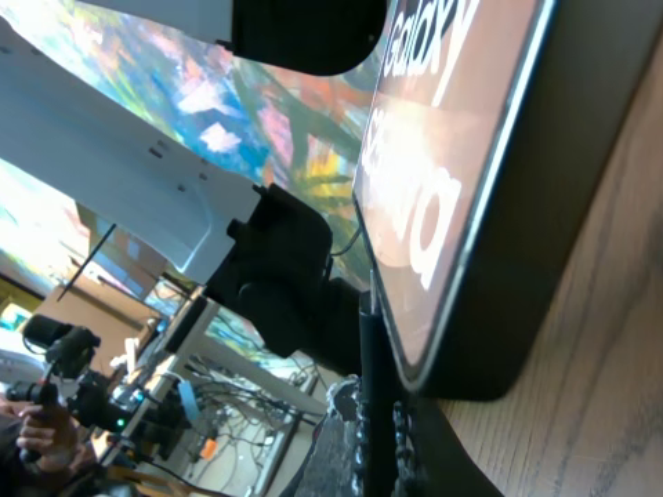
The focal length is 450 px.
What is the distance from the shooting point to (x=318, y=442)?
0.070 m

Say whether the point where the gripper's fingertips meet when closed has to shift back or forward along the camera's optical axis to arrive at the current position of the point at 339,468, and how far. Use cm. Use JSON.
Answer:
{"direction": "back", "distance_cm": 3.2}

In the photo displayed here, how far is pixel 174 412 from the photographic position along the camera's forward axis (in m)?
1.319

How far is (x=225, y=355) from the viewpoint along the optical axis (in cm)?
149.4

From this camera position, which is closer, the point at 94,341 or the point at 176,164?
the point at 176,164

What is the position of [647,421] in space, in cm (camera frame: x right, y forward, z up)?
(13.5, 18.0, -7.4)

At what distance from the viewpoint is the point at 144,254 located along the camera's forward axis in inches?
76.97

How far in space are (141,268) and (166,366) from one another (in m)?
0.899

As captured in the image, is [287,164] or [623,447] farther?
[287,164]

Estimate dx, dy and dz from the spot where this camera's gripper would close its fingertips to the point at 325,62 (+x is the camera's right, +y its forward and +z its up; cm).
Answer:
(-1.0, 10.3, 11.6)

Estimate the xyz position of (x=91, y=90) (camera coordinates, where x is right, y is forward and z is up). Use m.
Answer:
(-0.142, 0.278, 0.094)

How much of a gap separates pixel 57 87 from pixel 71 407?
1.167 meters

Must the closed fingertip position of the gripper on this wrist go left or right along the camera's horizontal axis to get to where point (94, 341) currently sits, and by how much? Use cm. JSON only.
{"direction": "left", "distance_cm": 54.1}

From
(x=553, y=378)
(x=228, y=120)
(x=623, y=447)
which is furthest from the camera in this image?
(x=228, y=120)

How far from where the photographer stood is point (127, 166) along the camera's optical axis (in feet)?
0.871

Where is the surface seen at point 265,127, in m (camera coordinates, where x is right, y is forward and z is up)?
(-0.163, 1.149, 0.306)

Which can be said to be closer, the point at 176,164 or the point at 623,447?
the point at 623,447

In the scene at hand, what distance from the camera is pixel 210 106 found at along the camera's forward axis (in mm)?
1182

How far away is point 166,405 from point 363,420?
1378 millimetres

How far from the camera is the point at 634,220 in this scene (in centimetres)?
24.9

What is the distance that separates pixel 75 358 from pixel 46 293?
3624 mm

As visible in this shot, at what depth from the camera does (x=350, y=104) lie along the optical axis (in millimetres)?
963

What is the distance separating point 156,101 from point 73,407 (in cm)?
83.9

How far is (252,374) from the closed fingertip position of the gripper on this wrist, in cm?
150.6

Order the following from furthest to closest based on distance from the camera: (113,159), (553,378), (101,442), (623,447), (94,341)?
1. (101,442)
2. (94,341)
3. (113,159)
4. (553,378)
5. (623,447)

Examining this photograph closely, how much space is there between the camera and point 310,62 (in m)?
0.198

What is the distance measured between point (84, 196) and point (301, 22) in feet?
0.516
